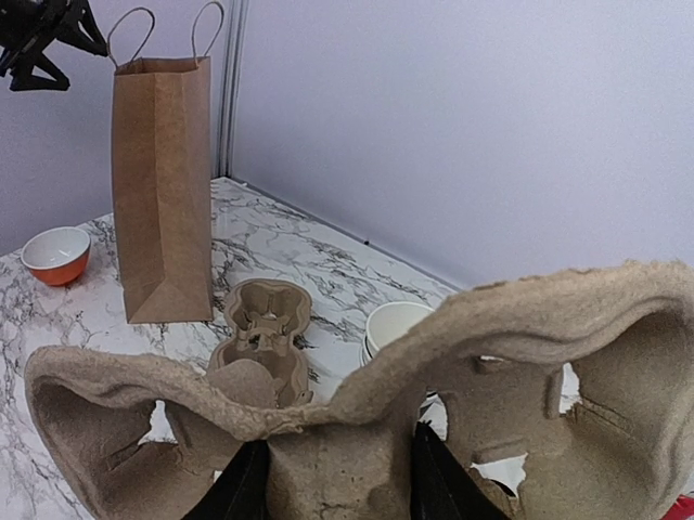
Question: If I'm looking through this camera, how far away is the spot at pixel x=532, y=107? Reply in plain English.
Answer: Around 48.6 centimetres.

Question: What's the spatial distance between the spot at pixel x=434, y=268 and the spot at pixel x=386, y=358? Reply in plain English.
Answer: It comes to 65.0 centimetres.

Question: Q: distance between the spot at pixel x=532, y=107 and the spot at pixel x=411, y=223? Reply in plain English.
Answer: It's about 30.4 centimetres.

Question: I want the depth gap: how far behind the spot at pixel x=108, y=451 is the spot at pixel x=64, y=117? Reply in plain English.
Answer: Close to 42.8 centimetres.

